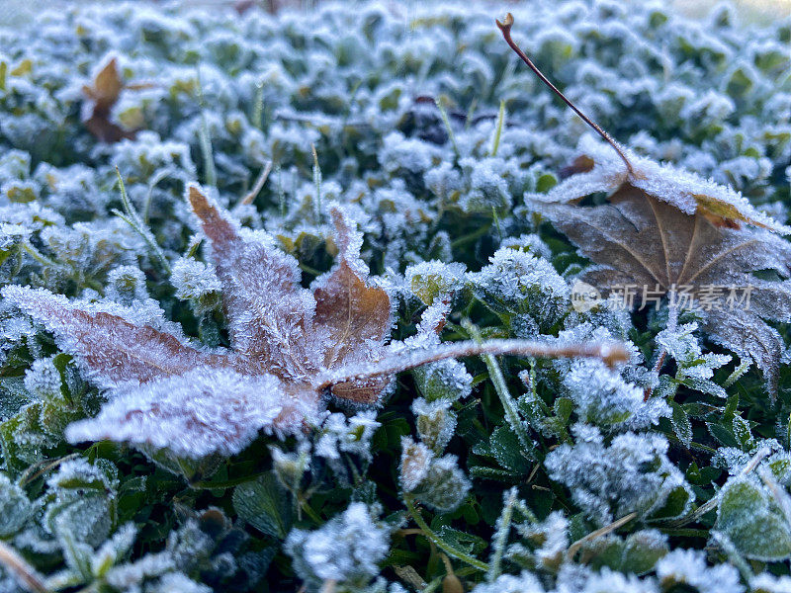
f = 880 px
<question>Depth check: which is nearer the camera, the dried leaf fragment @ 105,104 or the thin brown twig @ 465,352?</question>
<answer>thin brown twig</answer>
<question>Estimate the distance between the camera and the curled stem @ 556,90. (in cm) Digits only.</question>
<answer>17.3</answer>
<question>Is point 679,251 nearer to the point the photo was taken from than point 632,501? Answer yes or no.</question>
<answer>No.</answer>
<question>Depth to point 428,282, please. (in cm) Digits only.</question>
<answer>16.9</answer>
<question>At what distance from the camera does point 164,178 appear in cm? Digits only.</question>
<answer>21.3</answer>
<question>How far is the thin brown twig @ 465,352 away from the dried leaf fragment @ 105,104 in cm? Digits only.</question>
<answer>15.8</answer>
<question>How far from the curled stem @ 556,90 is point 679,251 in cm? Digits only.</question>
<answer>4.2</answer>
